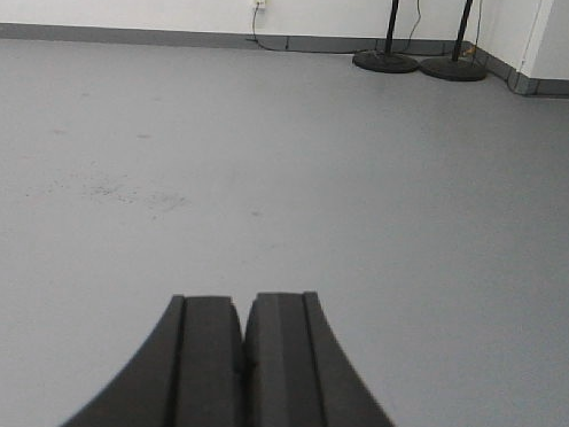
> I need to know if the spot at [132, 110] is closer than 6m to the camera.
yes
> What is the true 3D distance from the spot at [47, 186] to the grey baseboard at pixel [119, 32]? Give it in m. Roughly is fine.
about 2.0m
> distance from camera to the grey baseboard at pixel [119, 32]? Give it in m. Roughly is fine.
about 3.5m
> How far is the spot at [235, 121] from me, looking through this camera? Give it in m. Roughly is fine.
about 2.6m
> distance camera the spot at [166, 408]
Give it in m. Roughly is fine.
about 0.1m
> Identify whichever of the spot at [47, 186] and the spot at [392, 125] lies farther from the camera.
the spot at [392, 125]
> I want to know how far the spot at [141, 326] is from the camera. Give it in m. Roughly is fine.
about 1.4m
